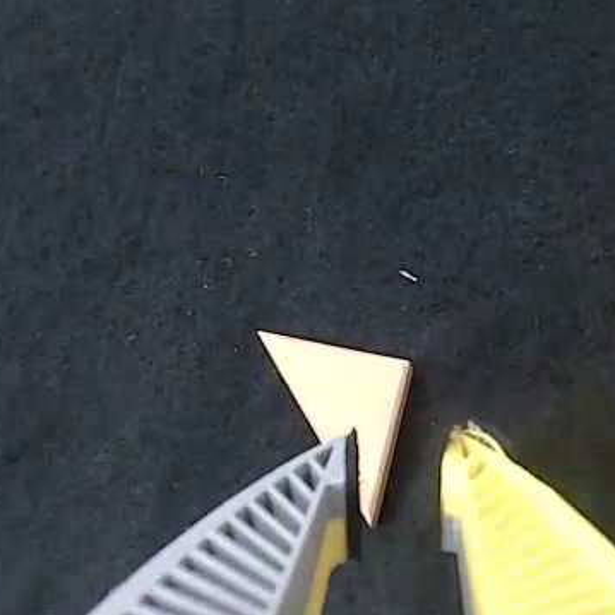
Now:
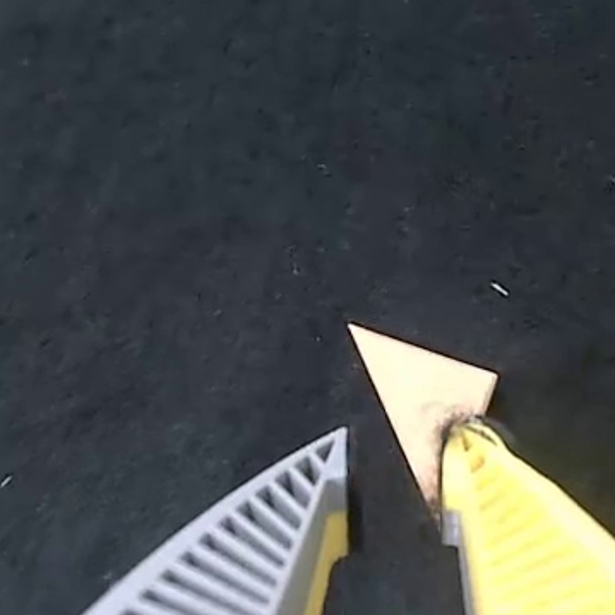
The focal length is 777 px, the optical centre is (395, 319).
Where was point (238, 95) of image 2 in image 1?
[131, 117]
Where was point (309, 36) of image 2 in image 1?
[195, 50]
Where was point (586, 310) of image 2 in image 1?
[493, 286]
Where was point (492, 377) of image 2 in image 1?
[405, 365]
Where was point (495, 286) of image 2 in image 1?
[404, 274]
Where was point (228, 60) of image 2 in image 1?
[117, 84]
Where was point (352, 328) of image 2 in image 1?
[263, 335]
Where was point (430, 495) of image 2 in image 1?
hidden
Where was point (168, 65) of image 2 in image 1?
[58, 97]
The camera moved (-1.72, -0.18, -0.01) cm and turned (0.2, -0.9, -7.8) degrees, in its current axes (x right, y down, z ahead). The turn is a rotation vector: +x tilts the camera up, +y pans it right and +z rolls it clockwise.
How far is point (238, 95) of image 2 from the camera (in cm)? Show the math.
In image 1: (131, 117)
Lens distortion: small
Corrected for the turn = (131, 117) rotated by (-0.2, 0.9, 7.8) degrees = (174, 88)
Parallax in x = 174 − 238 = -64 px
Pixels from centre = 174 − 395 = -221 px
Depth = (focal length × move right − pixels from centre × move ahead) ÷ parallax = (777 × (-1.72) − (-221) × (-0.01)) ÷ (-64) = (-1336.44 − 2.21) ÷ (-64) = -1338.65 ÷ (-64) = 20.9 cm
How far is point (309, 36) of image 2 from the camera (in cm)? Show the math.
In image 1: (195, 50)
Lens distortion: small
Corrected for the turn = (195, 50) rotated by (-0.2, 0.9, 7.8) degrees = (246, 30)
Parallax in x = 246 − 309 = -63 px
Pixels from centre = 246 − 395 = -149 px
Depth = (focal length × move right − pixels from centre × move ahead) ÷ parallax = (777 × (-1.72) − (-149) × (-0.01)) ÷ (-63) = (-1336.44 − 1.49) ÷ (-63) = -1337.93 ÷ (-63) = 21.2 cm
